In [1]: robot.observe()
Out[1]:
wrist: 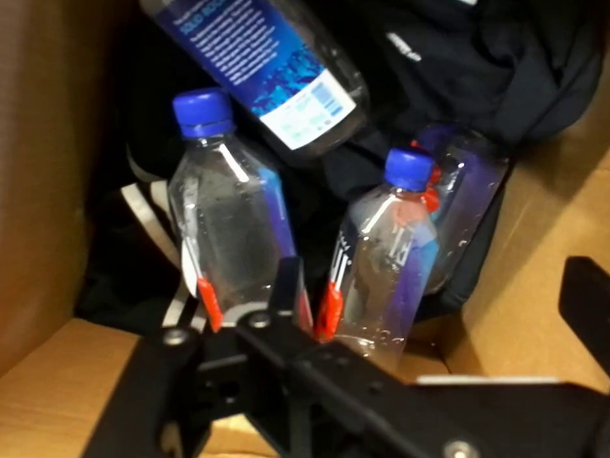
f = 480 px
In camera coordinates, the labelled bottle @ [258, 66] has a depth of 26 cm.
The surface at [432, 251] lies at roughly 32 cm from the camera.
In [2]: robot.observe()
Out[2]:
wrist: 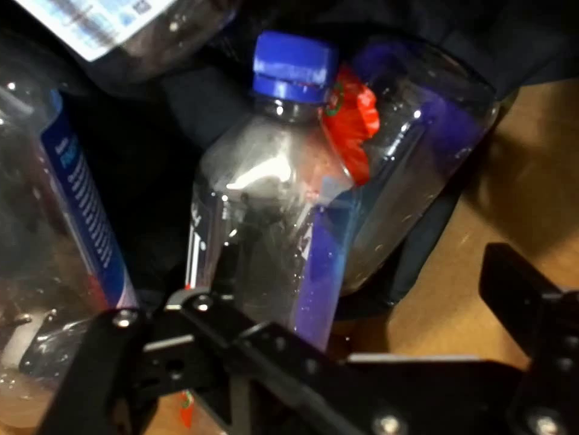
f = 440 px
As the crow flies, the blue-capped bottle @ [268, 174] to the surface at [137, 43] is 6 cm.
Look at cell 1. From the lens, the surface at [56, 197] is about 30 cm away.
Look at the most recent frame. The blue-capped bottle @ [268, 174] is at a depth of 16 cm.
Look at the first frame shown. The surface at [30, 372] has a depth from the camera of 29 cm.
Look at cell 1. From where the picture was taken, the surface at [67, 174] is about 31 cm away.
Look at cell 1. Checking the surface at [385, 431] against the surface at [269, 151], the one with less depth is the surface at [385, 431].
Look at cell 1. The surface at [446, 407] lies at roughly 9 cm from the camera.
